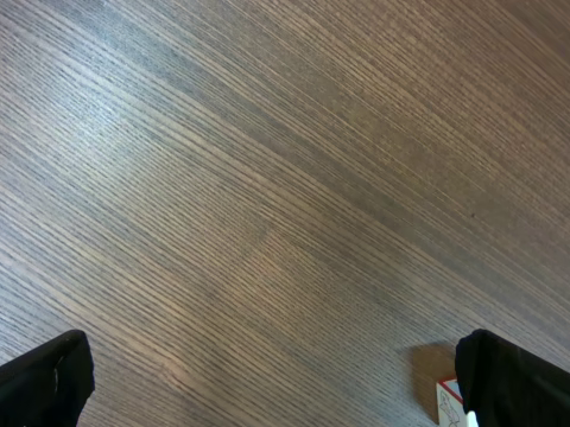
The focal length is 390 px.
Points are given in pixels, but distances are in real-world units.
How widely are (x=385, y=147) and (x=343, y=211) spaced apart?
0.042 m

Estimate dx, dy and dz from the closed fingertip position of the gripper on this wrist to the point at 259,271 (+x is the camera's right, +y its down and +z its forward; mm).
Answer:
(-12, -3, 110)

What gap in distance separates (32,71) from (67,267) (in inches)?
3.79

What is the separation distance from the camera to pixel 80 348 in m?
0.090

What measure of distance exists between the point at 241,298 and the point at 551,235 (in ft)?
0.618

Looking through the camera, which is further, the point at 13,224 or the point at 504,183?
the point at 504,183

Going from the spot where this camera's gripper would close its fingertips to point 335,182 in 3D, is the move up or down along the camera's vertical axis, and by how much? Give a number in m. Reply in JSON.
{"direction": "up", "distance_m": 0.051}

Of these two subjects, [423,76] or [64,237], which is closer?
[64,237]

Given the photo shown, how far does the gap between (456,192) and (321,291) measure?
95 mm

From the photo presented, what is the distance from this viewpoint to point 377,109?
20.9 centimetres

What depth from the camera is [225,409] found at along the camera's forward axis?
0.208 metres

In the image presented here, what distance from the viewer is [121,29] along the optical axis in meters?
0.187

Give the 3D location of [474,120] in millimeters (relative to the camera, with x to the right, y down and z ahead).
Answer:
(107, -53, 219)

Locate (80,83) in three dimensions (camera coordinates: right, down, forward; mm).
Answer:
(-100, -63, 186)

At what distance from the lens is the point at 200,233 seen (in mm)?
199

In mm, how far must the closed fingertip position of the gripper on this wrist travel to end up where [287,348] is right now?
122

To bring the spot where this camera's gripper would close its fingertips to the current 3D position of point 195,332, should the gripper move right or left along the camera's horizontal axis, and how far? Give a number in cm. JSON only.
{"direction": "left", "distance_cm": 4.6}

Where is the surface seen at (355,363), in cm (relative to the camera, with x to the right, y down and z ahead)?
(4.0, 8.5, 21.7)

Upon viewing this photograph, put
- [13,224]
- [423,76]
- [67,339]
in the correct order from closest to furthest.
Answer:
[67,339], [13,224], [423,76]

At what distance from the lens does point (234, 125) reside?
7.82 inches

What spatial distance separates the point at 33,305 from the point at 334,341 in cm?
15.6

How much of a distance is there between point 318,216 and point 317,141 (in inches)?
1.57

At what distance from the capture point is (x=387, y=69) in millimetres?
209

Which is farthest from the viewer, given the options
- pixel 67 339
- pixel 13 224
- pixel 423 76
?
pixel 423 76

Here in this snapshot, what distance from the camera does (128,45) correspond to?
0.617ft

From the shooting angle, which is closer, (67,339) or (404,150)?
(67,339)

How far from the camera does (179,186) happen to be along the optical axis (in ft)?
0.644
